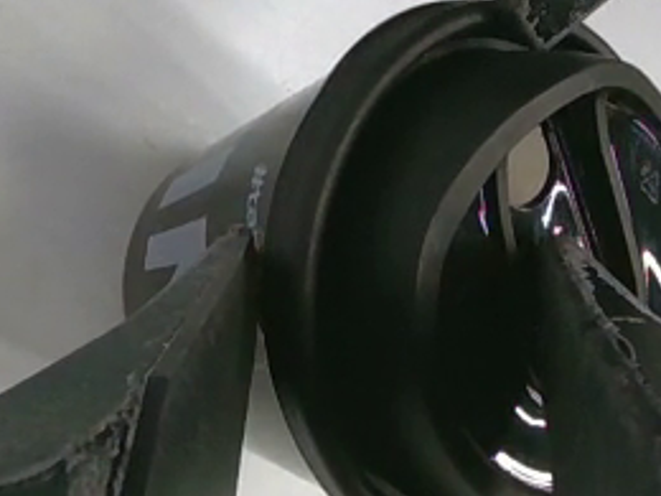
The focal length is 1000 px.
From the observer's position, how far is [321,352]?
5.58 inches

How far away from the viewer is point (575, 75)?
0.476 ft

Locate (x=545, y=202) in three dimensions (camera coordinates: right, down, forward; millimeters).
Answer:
(33, -7, 150)

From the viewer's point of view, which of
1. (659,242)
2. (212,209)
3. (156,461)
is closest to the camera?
(156,461)

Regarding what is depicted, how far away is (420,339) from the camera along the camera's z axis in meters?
0.14

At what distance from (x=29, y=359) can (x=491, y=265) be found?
11.7cm

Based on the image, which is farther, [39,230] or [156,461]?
[39,230]

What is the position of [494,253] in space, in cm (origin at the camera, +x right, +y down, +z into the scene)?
(2.4, 0.1, 14.4)

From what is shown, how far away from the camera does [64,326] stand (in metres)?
0.22

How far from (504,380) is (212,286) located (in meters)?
0.05

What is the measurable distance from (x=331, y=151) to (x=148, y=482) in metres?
0.07

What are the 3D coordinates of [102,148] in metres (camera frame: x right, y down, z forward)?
(-0.052, -0.023, 0.230)

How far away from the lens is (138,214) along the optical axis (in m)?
0.23

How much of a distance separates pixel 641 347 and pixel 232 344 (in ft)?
0.16

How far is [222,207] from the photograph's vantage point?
0.598ft

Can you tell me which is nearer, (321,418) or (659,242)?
(321,418)

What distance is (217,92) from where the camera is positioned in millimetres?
246

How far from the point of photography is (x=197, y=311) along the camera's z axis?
11.4 centimetres

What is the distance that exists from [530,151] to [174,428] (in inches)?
2.96

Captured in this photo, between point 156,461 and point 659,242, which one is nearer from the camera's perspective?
point 156,461

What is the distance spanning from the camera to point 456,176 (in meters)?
0.14

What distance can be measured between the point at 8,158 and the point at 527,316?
12.5cm

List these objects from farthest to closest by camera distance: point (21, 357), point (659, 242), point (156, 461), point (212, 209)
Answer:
point (21, 357) → point (212, 209) → point (659, 242) → point (156, 461)
